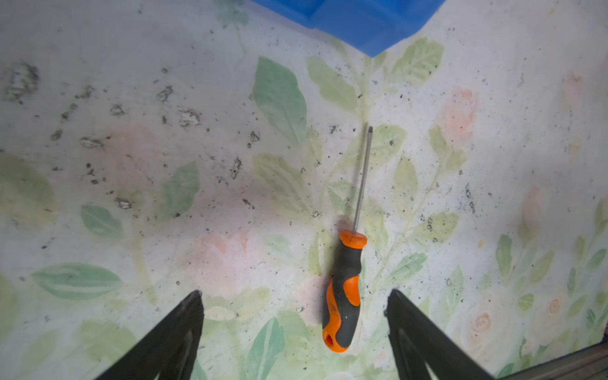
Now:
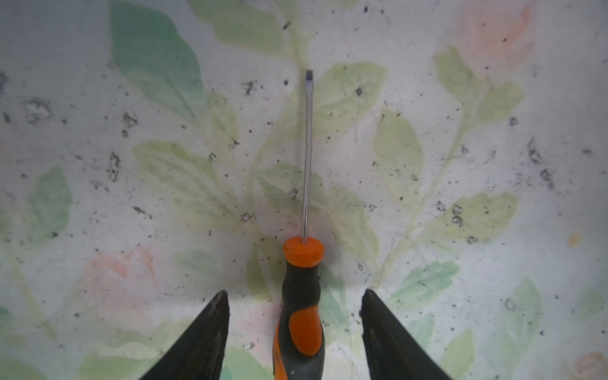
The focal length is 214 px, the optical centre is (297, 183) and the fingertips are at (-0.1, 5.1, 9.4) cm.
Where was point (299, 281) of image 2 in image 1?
[352, 257]
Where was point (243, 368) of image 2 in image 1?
[293, 326]
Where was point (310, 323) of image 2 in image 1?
[356, 286]
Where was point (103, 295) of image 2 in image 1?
[203, 266]
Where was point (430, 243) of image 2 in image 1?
[414, 240]
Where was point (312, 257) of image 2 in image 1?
[361, 243]
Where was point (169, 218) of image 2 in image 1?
[266, 210]
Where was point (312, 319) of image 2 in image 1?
[357, 284]
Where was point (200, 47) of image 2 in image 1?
[309, 98]
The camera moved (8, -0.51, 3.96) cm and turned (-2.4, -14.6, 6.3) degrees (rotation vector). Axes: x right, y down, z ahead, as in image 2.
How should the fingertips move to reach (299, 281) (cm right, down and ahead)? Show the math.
Same point in image 1: (352, 257)
Lens distortion: small
Without the rotation = (352, 257) rotated by (2.4, 14.6, -6.3) degrees = (423, 244)
Shift in x = 423 − 299 = 124 px
Pixels from centre = 423 − 297 = 126 px
Depth = (focal length × move right − pixels from centre × move ahead) / shift = (214 × 8 − 126 × 3.96) / 124 = (1712 − 498.96) / 124 = 1213.04 / 124 = 9.8 cm
Right of the camera ≈ 0.1 cm
Down from the camera ≈ 4.2 cm
From the fingertips = (right, down, depth) − fingertips = (0.1, 4.2, 9.8) − (-0.1, 5.1, 9.4) = (0.2, -0.9, 0.4) cm
If I closed now, would that point be between the fingertips? maybe
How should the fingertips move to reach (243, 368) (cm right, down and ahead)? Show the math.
Same point in image 1: (293, 326)
Lens distortion: small
Without the rotation = (293, 326) rotated by (2.4, 14.6, -6.3) degrees = (363, 315)
Shift in x = 363 − 243 = 120 px
Pixels from centre = 363 − 297 = 66 px
Depth = (focal length × move right − pixels from centre × move ahead) / shift = (214 × 8 − 66 × 3.96) / 120 = (1712 − 261.36) / 120 = 1450.64 / 120 = 12.1 cm
Right of the camera ≈ -3.0 cm
Down from the camera ≈ 9.8 cm
From the fingertips = (right, down, depth) − fingertips = (-3.0, 9.8, 12.1) − (-0.1, 5.1, 9.4) = (-2.9, 4.7, 2.7) cm
If I closed now, would that point be between the fingertips? no
